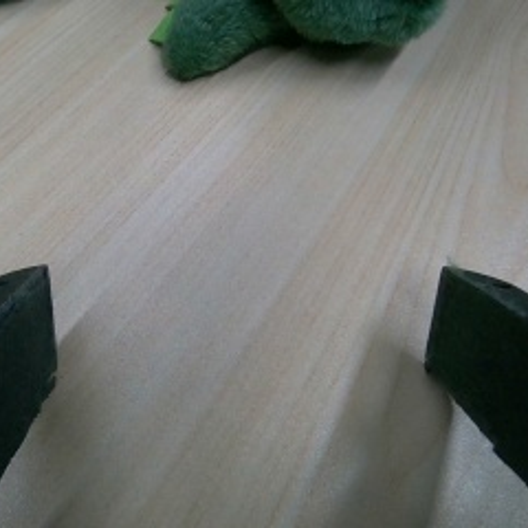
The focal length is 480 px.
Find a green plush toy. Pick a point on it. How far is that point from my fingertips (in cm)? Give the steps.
Where the fingertips would meet: at (241, 295), depth ≈ 11.4 cm
Green plush toy: at (212, 31), depth ≈ 13.6 cm
Ahead = object depth − fingertip depth = 13.6 − 11.4 = 2.2 cm
Right of the fingertips ≈ -0.6 cm
Down from the fingertips ≈ -7.4 cm
Total distance = √(ahead² + right² + down²) = √(2.2² + (-0.6)² + (-7.4)²) = 7.7 cm
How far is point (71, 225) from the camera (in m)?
0.120
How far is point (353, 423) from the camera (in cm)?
9.8
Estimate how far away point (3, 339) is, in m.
0.070
